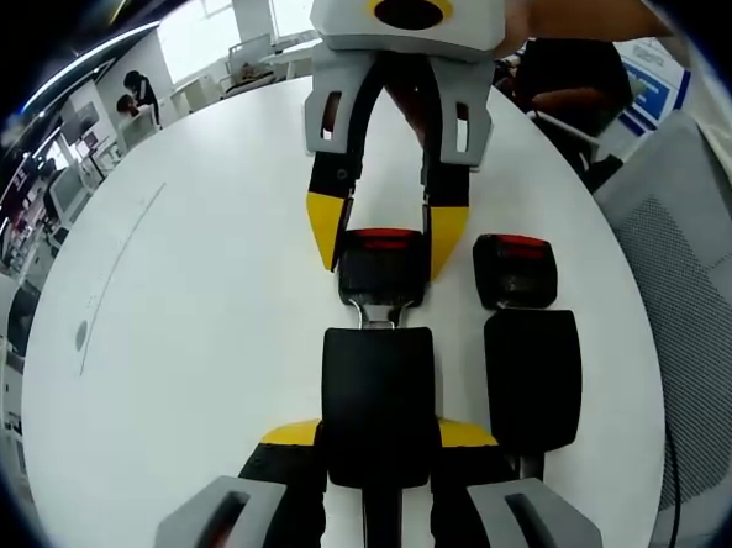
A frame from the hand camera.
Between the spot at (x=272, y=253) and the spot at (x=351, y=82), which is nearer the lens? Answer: spot at (x=351, y=82)
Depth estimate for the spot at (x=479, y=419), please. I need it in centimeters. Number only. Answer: 11.2
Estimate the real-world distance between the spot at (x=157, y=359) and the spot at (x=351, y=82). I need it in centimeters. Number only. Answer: 22.4
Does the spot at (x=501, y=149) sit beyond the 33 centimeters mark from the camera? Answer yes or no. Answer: no
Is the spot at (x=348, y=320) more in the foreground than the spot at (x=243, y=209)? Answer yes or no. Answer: yes
